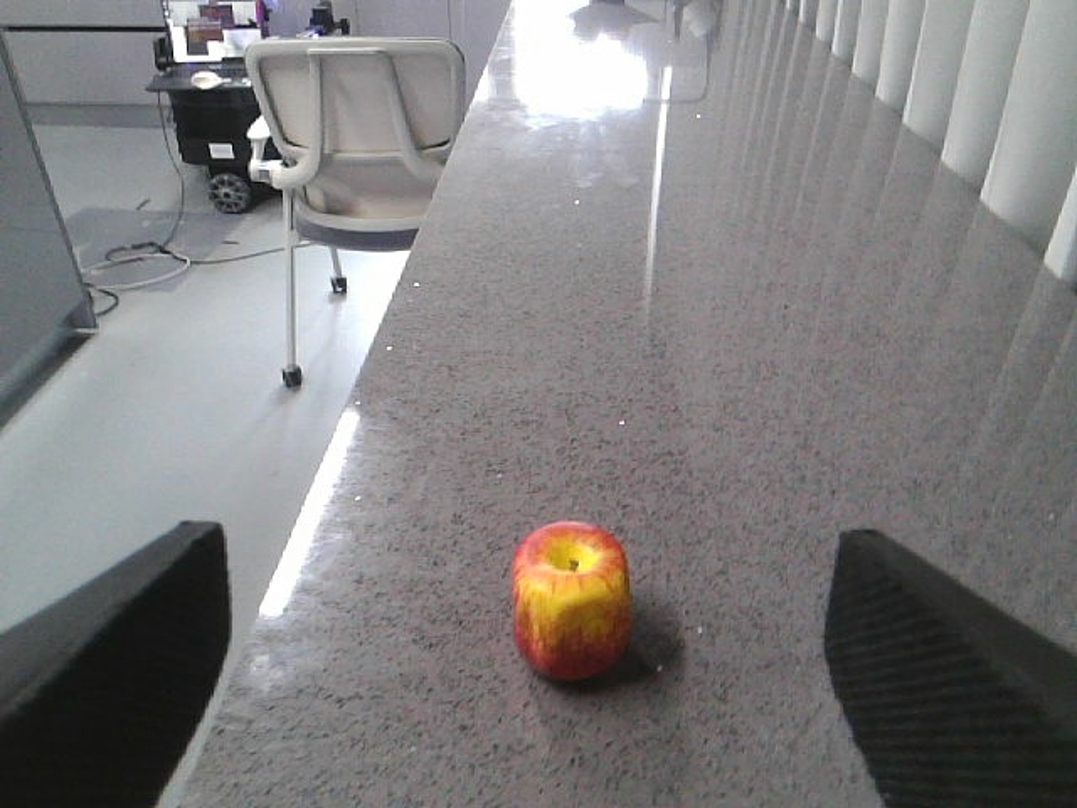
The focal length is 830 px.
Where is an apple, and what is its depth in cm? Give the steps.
Pixel: (569, 568)
Edge pixels: (568, 522), (576, 678)
Span in pixels = sqrt((576 - 568)**2 + (678 - 522)**2) = 156 px
Actual span ~ 8.0 cm
Distance from the camera = focal length * actual span / span in pixels = 830 * 8.0 / 156 = 42.6 cm
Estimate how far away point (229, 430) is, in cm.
203.1
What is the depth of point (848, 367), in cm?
70.0
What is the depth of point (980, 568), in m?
0.513
